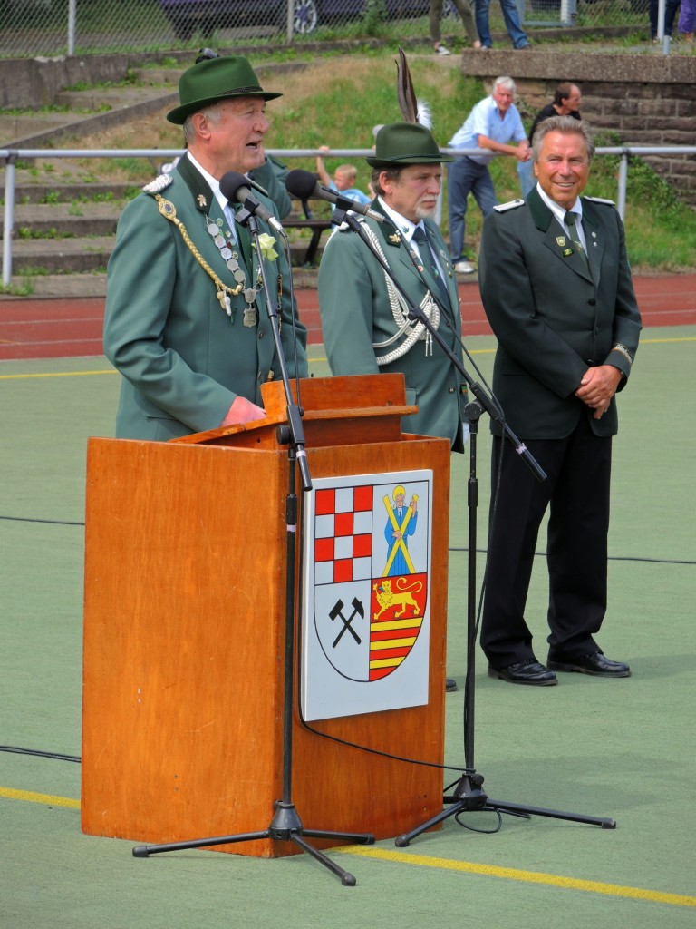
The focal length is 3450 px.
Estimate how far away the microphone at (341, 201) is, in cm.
863.9
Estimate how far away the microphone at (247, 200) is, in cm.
803.2
